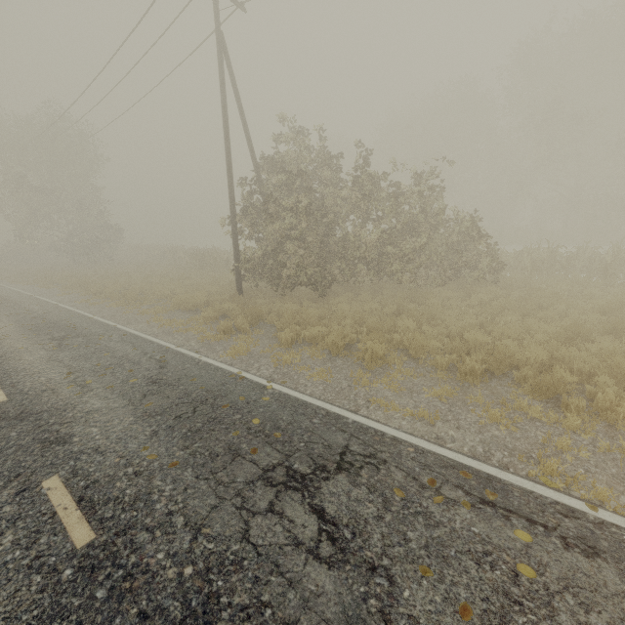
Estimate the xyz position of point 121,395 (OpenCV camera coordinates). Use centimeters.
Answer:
(-389, 168, 638)

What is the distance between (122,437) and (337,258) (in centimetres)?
1022

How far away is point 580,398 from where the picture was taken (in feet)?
17.7

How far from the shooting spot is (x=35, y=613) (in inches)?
109

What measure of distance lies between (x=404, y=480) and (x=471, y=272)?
11.7m

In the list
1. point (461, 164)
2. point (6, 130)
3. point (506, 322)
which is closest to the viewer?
point (506, 322)

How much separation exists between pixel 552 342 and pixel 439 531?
581cm

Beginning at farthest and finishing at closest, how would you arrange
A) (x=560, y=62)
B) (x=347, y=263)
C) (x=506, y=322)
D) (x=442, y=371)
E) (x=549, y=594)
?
(x=560, y=62) > (x=347, y=263) > (x=506, y=322) > (x=442, y=371) > (x=549, y=594)

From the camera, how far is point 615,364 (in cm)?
608

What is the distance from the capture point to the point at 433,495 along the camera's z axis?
12.3ft

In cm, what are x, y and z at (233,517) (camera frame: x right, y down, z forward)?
(-90, 233, 356)

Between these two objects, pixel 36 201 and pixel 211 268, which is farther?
pixel 36 201

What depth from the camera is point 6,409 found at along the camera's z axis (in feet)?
19.9

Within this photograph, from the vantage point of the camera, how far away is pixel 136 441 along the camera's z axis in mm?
4922

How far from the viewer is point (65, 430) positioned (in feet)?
17.4

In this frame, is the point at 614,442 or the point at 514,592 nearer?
the point at 514,592

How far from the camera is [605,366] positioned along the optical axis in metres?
6.67

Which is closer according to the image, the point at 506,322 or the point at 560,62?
the point at 506,322

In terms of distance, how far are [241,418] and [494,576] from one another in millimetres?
3912

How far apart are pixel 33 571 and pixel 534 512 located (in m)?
5.28
